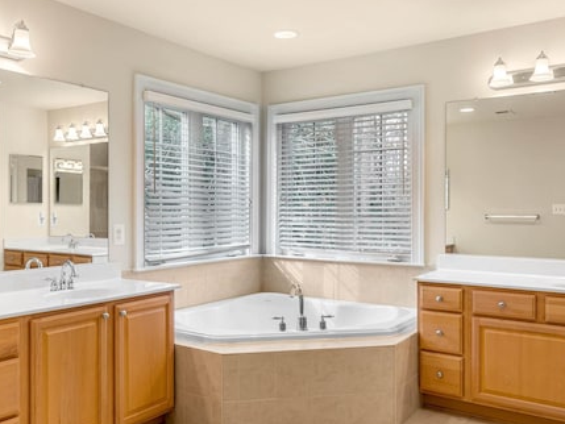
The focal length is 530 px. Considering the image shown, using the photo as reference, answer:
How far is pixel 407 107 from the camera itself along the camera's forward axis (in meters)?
3.94

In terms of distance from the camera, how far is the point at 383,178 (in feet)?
13.5

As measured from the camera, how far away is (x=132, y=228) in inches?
138

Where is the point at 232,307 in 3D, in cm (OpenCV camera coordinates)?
(-39, 74, 405)

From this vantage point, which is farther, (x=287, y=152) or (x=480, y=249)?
(x=287, y=152)

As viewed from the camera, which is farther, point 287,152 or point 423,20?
point 287,152

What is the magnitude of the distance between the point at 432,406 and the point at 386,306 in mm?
794

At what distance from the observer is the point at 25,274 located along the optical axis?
2830mm

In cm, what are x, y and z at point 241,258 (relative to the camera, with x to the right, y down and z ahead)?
(-35, 40, 447)

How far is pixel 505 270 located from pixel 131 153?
104 inches

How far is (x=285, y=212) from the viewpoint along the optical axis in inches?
182

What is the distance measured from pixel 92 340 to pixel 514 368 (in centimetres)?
235

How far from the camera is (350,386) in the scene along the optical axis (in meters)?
3.04

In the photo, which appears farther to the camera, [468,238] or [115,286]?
[468,238]

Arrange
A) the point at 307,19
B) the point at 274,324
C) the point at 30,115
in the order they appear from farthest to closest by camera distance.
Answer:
the point at 274,324, the point at 307,19, the point at 30,115

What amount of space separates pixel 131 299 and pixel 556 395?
7.87 feet

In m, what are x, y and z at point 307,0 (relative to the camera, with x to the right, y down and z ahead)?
(0.14, -1.24, 3.10)

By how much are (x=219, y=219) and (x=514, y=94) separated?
234 cm

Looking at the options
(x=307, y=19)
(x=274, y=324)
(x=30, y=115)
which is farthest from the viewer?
(x=274, y=324)

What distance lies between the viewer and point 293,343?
3071 mm

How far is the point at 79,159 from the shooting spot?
3144 millimetres

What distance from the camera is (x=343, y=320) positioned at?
4024 millimetres

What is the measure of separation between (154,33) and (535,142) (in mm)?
2653
